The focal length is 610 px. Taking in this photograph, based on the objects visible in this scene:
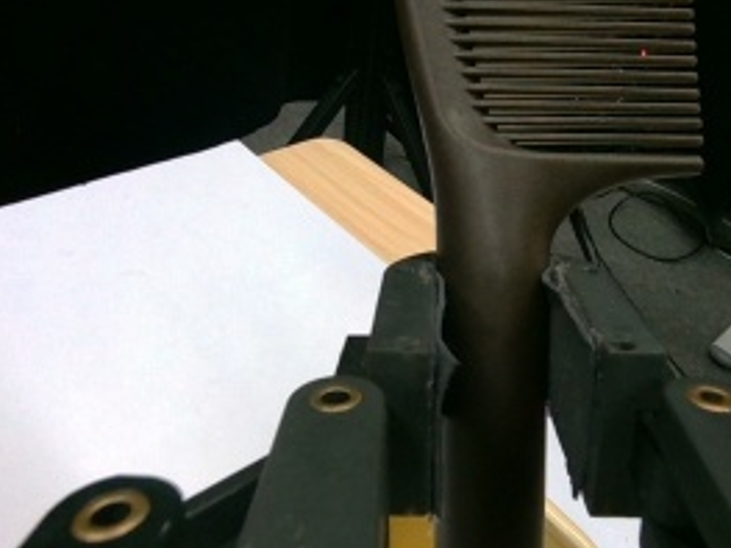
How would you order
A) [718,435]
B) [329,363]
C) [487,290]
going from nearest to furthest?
[718,435] < [487,290] < [329,363]

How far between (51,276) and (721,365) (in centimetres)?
128.0

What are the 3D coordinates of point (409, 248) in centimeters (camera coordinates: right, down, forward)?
(3.4, -1.9, 45.0)

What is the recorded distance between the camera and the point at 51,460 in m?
0.289

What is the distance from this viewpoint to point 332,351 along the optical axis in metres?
0.346

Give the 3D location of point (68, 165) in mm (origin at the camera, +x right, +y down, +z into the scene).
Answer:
(-447, -165, 976)

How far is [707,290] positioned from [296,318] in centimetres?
136.2

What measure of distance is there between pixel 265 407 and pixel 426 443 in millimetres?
253

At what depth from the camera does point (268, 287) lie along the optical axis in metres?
0.381

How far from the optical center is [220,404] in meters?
0.316

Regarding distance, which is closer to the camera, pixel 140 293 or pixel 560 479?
pixel 560 479

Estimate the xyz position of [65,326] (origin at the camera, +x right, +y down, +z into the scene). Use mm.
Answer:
(-160, 28, 347)

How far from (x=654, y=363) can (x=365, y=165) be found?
0.472 m

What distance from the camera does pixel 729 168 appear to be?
1.311 metres

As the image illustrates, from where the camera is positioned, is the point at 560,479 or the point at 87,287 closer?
the point at 560,479

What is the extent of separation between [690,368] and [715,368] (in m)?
0.058

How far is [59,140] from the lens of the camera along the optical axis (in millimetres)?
950

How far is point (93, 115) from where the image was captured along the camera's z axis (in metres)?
0.973

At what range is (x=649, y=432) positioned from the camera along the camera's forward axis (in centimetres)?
6.7

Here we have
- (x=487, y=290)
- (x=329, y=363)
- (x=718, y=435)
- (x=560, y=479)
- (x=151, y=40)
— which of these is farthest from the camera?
(x=151, y=40)

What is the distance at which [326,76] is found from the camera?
1651 mm

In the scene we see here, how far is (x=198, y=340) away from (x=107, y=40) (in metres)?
0.760

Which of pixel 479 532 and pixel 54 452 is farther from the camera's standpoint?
pixel 54 452
